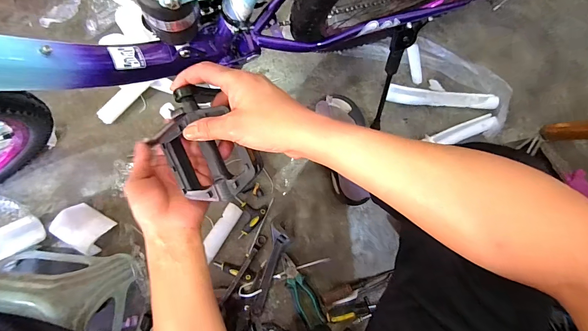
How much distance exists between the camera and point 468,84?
2.776ft

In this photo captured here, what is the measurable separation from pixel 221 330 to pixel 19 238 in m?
0.671

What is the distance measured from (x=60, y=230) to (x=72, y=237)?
0.030 metres

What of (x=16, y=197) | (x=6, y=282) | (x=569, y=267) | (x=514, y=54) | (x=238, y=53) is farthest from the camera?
(x=514, y=54)

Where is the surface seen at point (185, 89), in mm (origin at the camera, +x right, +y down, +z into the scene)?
(-116, -81, 341)

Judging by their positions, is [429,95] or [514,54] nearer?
[429,95]

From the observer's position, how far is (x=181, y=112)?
0.354 metres

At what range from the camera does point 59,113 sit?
788 mm

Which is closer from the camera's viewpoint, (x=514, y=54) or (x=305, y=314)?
(x=305, y=314)

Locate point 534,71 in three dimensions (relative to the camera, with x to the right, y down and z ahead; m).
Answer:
(0.686, -0.269, 0.913)

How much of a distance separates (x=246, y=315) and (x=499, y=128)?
0.791 meters

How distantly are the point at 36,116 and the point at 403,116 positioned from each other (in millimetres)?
781

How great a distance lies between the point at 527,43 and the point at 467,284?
90.9cm

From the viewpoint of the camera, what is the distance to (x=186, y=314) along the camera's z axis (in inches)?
13.19

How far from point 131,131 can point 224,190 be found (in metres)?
0.570

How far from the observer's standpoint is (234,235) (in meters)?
0.776

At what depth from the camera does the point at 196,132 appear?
1.078ft

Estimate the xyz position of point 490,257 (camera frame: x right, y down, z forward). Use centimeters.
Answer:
(15.5, 7.2, 25.1)

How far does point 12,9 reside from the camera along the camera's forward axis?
798 mm

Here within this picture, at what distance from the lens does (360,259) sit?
80.5cm

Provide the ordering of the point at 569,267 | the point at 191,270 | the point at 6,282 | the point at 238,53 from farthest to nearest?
the point at 6,282, the point at 238,53, the point at 191,270, the point at 569,267

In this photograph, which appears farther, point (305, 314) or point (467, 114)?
point (467, 114)

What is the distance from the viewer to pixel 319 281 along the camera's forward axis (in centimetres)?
79.2
